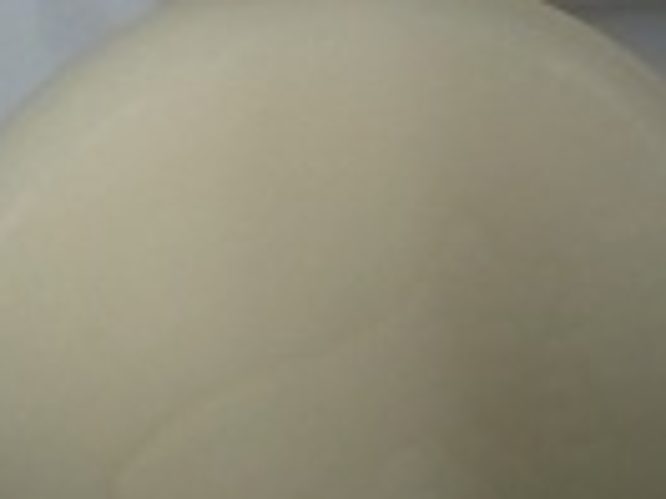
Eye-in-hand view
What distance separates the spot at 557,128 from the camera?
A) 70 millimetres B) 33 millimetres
A) 70 millimetres
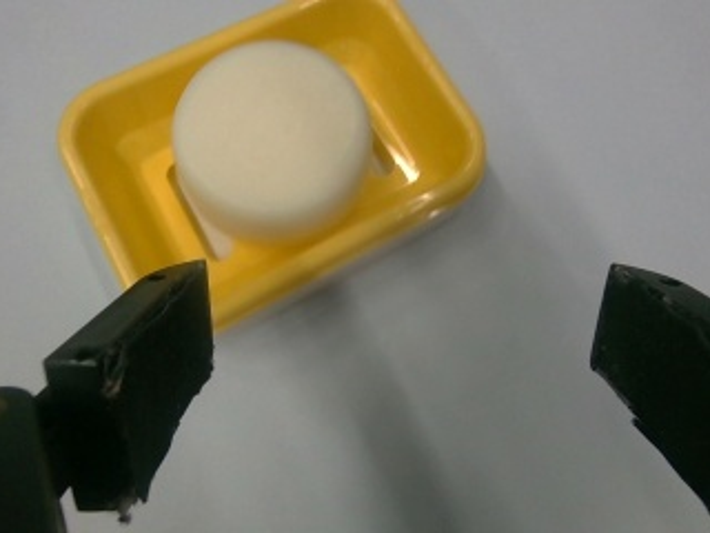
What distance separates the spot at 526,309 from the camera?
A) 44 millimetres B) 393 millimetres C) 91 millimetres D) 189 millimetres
D) 189 millimetres
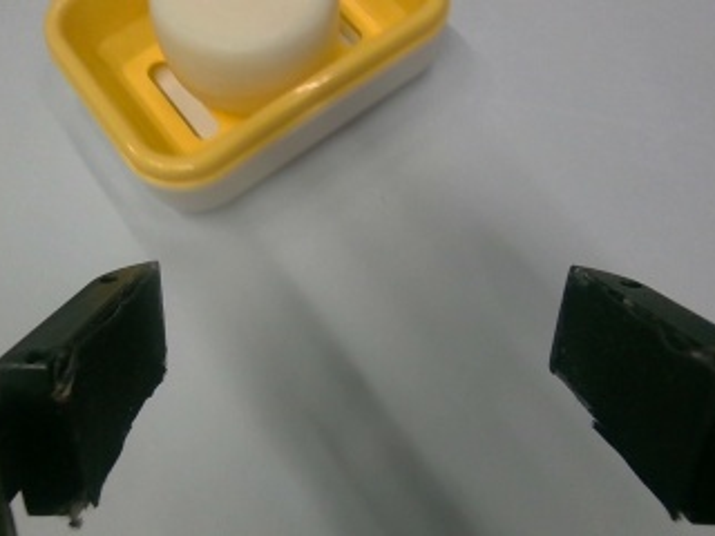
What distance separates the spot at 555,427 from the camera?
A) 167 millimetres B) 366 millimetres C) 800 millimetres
A) 167 millimetres
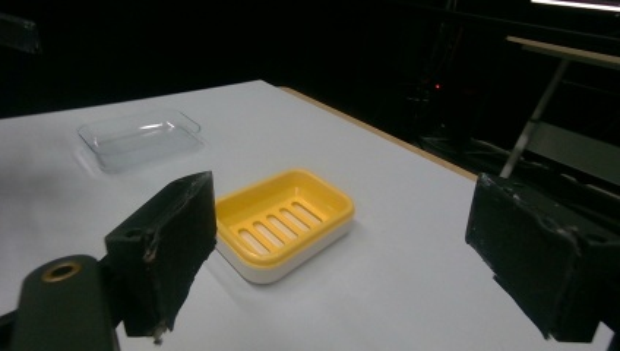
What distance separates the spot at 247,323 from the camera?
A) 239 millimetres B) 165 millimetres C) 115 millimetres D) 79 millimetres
A) 239 millimetres
